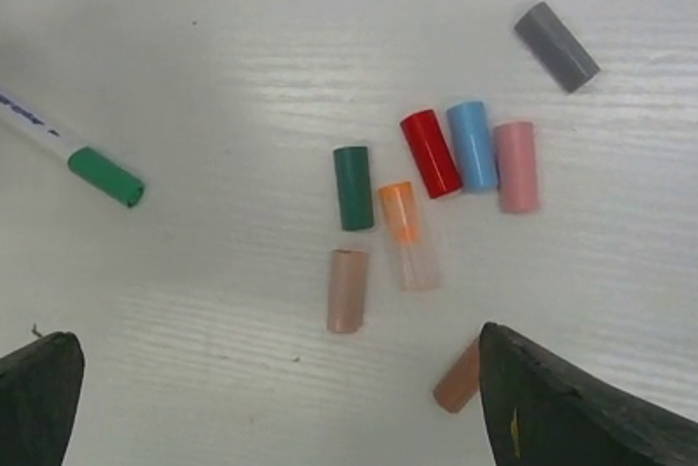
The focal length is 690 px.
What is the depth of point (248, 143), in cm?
26.6
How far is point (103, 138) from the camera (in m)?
0.28
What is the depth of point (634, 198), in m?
0.23
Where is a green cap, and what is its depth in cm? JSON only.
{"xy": [351, 157], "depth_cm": 24.8}
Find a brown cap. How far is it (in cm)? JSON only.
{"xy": [351, 262], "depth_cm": 25.6}
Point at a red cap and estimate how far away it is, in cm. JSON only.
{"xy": [421, 126], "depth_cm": 24.0}
